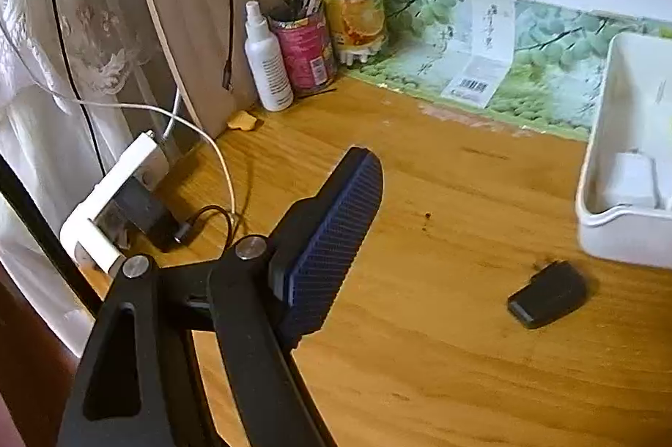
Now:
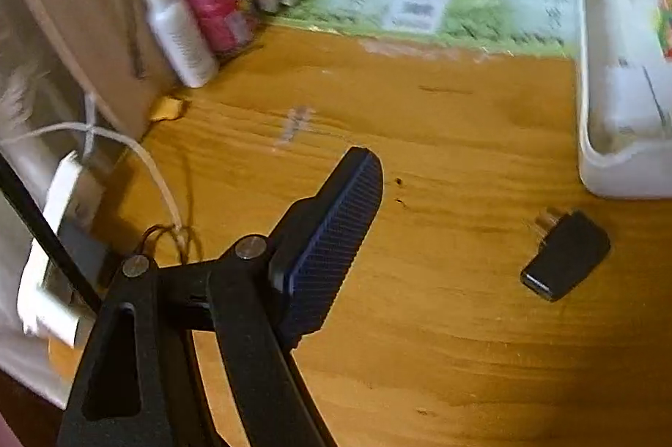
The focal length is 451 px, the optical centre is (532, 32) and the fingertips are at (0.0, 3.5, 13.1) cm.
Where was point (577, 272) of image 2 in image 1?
[557, 309]
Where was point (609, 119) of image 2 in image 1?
[609, 193]
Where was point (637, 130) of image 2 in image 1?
[633, 205]
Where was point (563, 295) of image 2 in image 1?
[542, 325]
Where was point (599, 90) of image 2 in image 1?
[606, 168]
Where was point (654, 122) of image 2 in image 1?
[650, 202]
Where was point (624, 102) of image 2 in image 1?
[626, 181]
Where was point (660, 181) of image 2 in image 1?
[644, 247]
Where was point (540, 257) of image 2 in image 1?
[526, 290]
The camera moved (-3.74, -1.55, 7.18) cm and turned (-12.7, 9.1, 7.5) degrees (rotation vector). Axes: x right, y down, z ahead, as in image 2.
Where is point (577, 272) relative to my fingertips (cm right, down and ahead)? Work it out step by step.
Match in image 1: (557, 309)
Lens distortion: too large to triangulate
Depth by eye ≈ 24.8 cm
Right of the camera ≈ 2.8 cm
Down from the camera ≈ 14.8 cm
Offset = (right, down, depth) - fingertips = (2.8, 14.8, 24.8) - (0.0, 3.5, 13.1) = (2.8, 11.3, 11.7) cm
Between the fingers? no
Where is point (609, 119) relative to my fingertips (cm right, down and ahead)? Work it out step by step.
Match in image 1: (609, 193)
Lens distortion: too large to triangulate
Depth by eye ≈ 32.6 cm
Right of the camera ≈ 5.7 cm
Down from the camera ≈ 6.5 cm
Offset = (right, down, depth) - fingertips = (5.7, 6.5, 32.6) - (0.0, 3.5, 13.1) = (5.7, 3.0, 19.5) cm
Between the fingers? no
